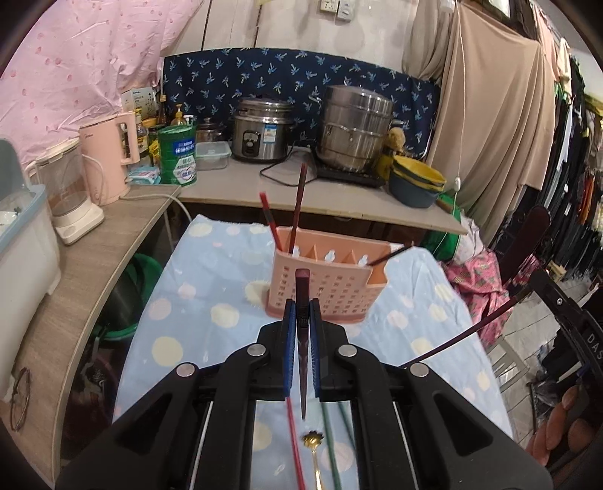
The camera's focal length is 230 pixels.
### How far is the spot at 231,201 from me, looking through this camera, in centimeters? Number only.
64.5

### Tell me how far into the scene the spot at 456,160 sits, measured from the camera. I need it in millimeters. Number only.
1002

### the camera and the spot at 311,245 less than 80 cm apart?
yes

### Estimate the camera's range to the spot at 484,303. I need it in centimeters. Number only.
75.7

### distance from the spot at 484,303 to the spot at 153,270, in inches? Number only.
51.2

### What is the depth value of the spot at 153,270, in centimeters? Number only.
65.4

